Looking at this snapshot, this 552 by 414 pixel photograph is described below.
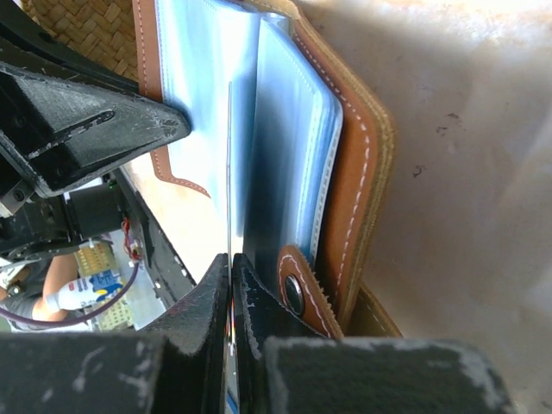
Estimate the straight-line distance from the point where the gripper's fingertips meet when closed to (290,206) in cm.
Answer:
5.5

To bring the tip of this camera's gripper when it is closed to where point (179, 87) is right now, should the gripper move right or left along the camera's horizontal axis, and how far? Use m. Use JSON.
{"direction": "left", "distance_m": 0.026}

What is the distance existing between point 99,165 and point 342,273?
145 mm

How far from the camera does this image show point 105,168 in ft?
0.594

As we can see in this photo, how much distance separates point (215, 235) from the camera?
0.755 feet

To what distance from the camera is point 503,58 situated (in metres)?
0.070

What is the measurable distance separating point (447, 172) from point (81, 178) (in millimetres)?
168

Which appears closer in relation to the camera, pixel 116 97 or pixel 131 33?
pixel 116 97

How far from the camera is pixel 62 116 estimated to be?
0.544 ft

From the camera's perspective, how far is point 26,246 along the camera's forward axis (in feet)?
1.252

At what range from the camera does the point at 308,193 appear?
91mm

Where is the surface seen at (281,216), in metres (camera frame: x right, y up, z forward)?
(0.001, -0.003, 0.108)

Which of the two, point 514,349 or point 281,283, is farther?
point 281,283

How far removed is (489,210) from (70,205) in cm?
45.4

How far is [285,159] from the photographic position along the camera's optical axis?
101mm

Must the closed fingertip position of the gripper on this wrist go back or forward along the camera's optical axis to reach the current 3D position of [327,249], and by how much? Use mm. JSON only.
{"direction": "back", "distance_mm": 56}

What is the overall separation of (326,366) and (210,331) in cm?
4.7

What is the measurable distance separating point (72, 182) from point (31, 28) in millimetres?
76

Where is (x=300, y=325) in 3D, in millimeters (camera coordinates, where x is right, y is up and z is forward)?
(5, -25, 80)

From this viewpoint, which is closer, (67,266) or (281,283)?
(281,283)

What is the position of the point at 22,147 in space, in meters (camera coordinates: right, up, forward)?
(-0.120, 0.028, 0.166)

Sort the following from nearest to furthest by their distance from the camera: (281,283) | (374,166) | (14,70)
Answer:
(374,166), (281,283), (14,70)

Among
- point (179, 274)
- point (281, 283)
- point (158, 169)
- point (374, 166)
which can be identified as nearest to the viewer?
point (374, 166)

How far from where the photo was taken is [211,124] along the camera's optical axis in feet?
0.490

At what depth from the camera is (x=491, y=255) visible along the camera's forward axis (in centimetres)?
8.3

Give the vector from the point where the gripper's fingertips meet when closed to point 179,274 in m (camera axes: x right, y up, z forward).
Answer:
(-0.072, -0.041, 0.192)

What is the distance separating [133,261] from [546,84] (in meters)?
0.526
